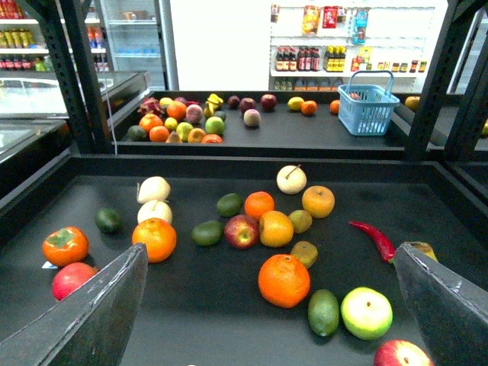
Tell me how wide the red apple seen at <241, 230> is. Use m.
About 0.078 m
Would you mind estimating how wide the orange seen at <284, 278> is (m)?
About 0.094 m
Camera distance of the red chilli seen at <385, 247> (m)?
About 0.678 m
